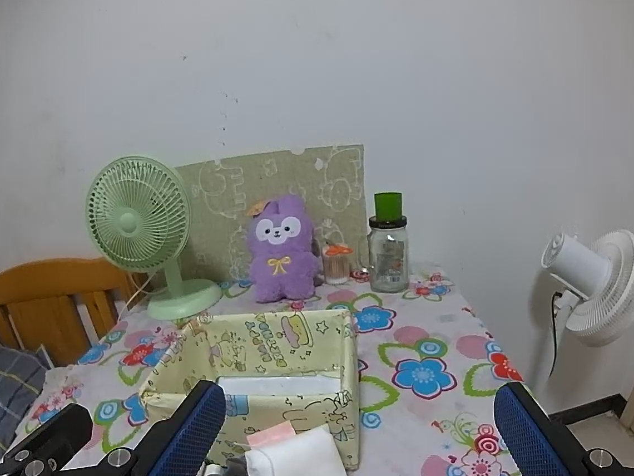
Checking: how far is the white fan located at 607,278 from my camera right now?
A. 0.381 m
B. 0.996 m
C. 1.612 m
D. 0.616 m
D. 0.616 m
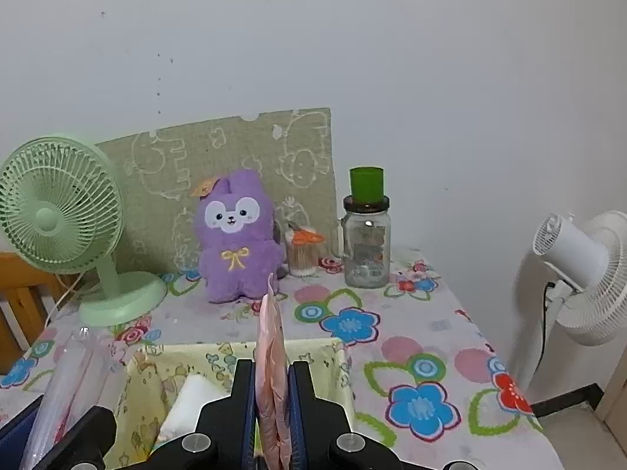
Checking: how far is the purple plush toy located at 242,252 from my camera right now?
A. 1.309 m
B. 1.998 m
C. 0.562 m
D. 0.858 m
C. 0.562 m
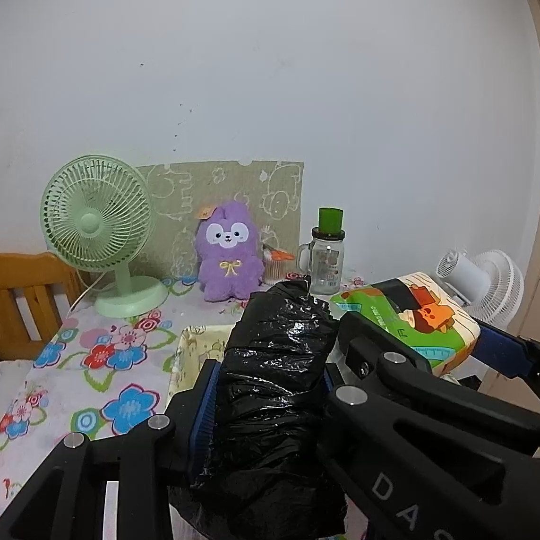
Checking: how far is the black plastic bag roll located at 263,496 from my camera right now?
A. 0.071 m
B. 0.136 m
A. 0.071 m
